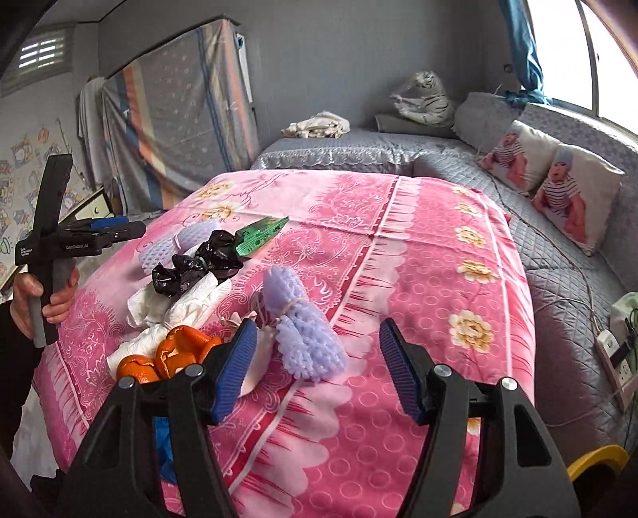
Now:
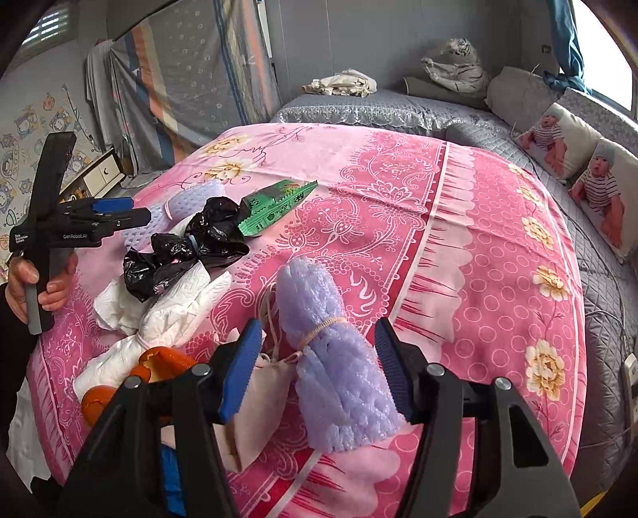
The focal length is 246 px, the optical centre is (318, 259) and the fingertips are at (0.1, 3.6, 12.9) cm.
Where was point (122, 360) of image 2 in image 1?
[151, 339]
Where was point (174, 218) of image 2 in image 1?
[182, 247]
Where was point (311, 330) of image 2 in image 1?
[286, 306]
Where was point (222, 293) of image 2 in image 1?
[225, 295]
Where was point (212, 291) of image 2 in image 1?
[219, 292]
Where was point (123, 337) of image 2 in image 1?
[149, 328]
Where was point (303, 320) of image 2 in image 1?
[280, 301]
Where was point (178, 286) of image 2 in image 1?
[195, 287]
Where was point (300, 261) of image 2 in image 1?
[279, 267]
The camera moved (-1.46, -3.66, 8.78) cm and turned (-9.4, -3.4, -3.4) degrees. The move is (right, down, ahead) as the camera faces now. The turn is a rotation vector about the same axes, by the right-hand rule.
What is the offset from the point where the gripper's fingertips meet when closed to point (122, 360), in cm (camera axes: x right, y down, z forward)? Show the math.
Match in image 1: (151, 339)
Lens distortion: too large to triangulate
Depth by eye ≈ 12.3 cm
Right of the camera ≈ -14.2 cm
Down from the camera ≈ 7.4 cm
Offset = (right, down, depth) - fingertips = (-14.2, 7.4, 12.3) - (0.1, 3.6, 12.9) = (-14.3, 3.8, -0.6) cm
Would the fingertips close on that exact spot? no
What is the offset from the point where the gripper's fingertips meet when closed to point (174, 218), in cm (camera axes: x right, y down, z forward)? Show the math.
Match in image 1: (182, 247)
Lens distortion: noticeable, but triangulation still works here
Without the rotation = (182, 247) rotated by (9.4, 3.4, 3.4) degrees = (200, 199)
Shift in x = 200 - 174 = 26 px
Pixels from centre = 200 - 318 = -118 px
Depth = (focal length · move right - pixels from centre · move ahead) / shift = (246 · (-1.46) - (-118) · 8.78) / 26 = (-359.16 - (-1036.04)) / 26 = 676.88 / 26 = 26.0 cm
Right of the camera ≈ -17.7 cm
Down from the camera ≈ -5.0 cm
Offset = (right, down, depth) - fingertips = (-17.7, -5.0, 26.0) - (0.1, 3.6, 12.9) = (-17.8, -8.6, 13.1) cm
Would the fingertips close on that exact spot? no
